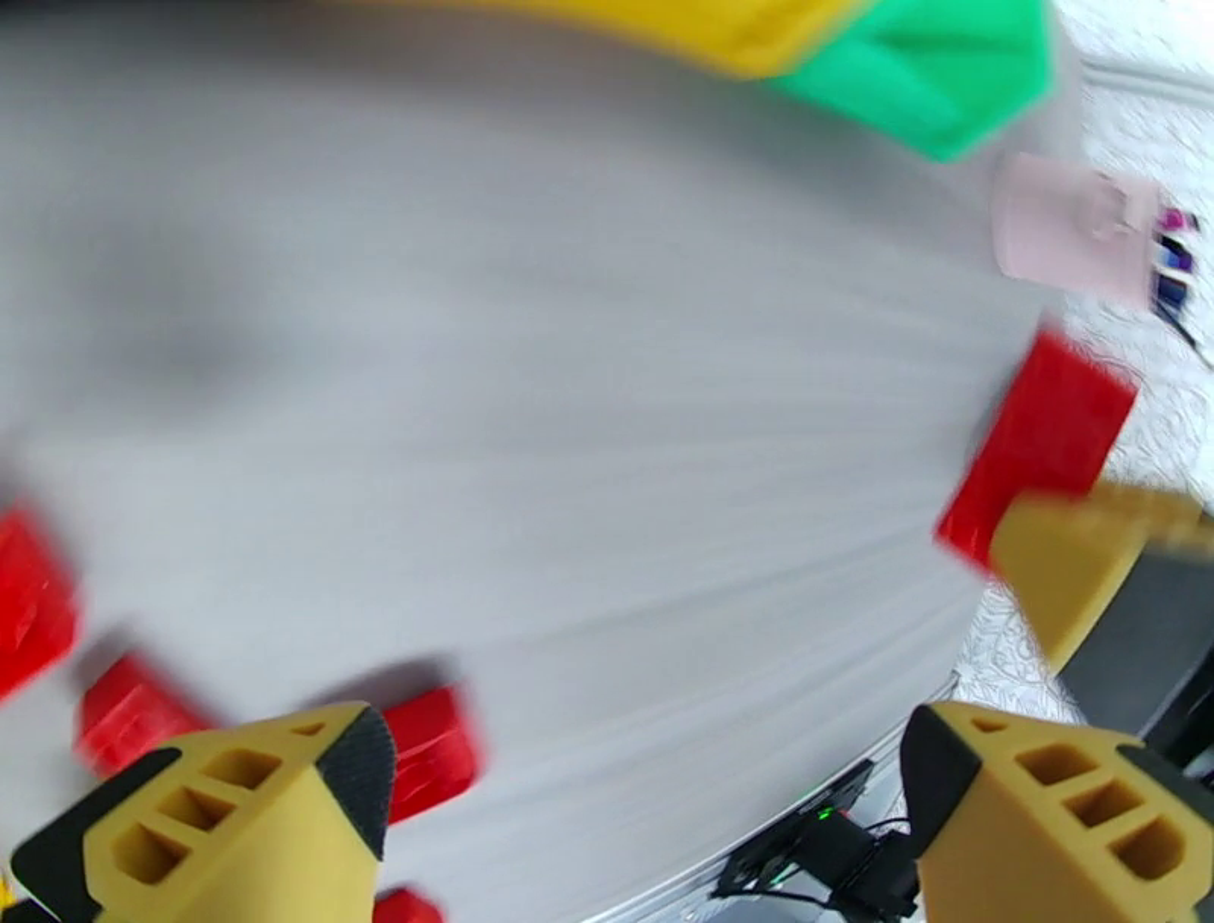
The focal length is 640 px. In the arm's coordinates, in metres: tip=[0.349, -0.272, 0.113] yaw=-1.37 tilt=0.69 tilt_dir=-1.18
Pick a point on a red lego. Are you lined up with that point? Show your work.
Red lego: pixel (1064, 412)
Spot straight below the gripper: (395, 523)
Gap right in the picture ≈ 0.108 m
Gap up in the picture ≈ 0.043 m
Picture right, in the arm's axes = (cos(yaw), sin(yaw)) = (cos(-1.37), sin(-1.37)) = (0.199, -0.980)
Picture up, in the arm's axes = (-sin(yaw), cos(yaw)) = (0.980, 0.199)
Move = gap right * picture right + gap up * picture up = 0.108 * (0.199, -0.980) + 0.043 * (0.980, 0.199) = (0.064, -0.097) m
New position = tip + move = (0.349, -0.272) + (0.064, -0.097) = (0.413, -0.369) m
Length of the move = sqrt(0.064^2 + (-0.097)^2) = 0.116 m
Lined up (within 0.02 m)? 0.116 >= 0.02, so no
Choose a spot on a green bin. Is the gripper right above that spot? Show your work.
Green bin: pixel (967, 49)
Spot straight below the gripper: (395, 523)
Gap right in the picture ≈ 0.215 m
Gap up in the picture ≈ 0.165 m
Picture right, in the arm's axes = (cos(yaw), sin(yaw)) = (cos(-1.37), sin(-1.37)) = (0.199, -0.980)
Picture up, in the arm's axes = (-sin(yaw), cos(yaw)) = (0.980, 0.199)
Move = gap right * picture right + gap up * picture up = 0.215 * (0.199, -0.980) + 0.165 * (0.980, 0.199) = (0.204, -0.178) m
New position = tip + move = (0.349, -0.272) + (0.204, -0.178) = (0.553, -0.450) m
Length of the move = sqrt(0.204^2 + (-0.178)^2) = 0.271 m
Lined up (within 0.02 m)? 0.271 >= 0.02, so no
